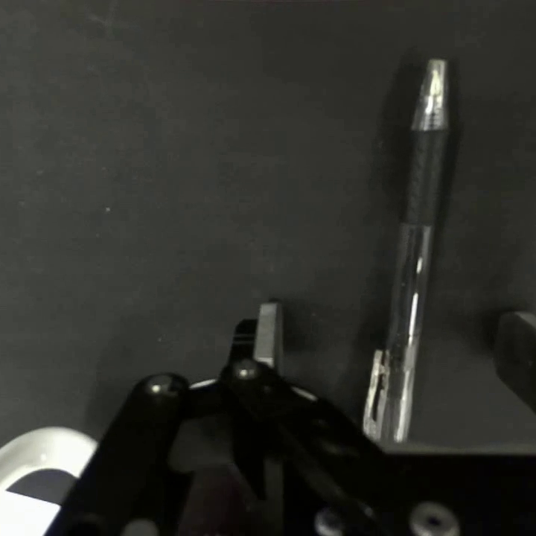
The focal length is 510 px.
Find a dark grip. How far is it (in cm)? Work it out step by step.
Pixel: (429, 150)
Endpoints: (420, 224), (430, 131)
Apparent span = √((430 - 420)² + (224 - 131)²) = 94 px
Real span ≈ 2.5 cm
Depth = focal length × real span / apparent span = 510 × 2.5 / 94 = 13.6 cm
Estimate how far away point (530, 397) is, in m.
0.141
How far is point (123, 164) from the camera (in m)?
0.141
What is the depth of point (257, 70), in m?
0.128
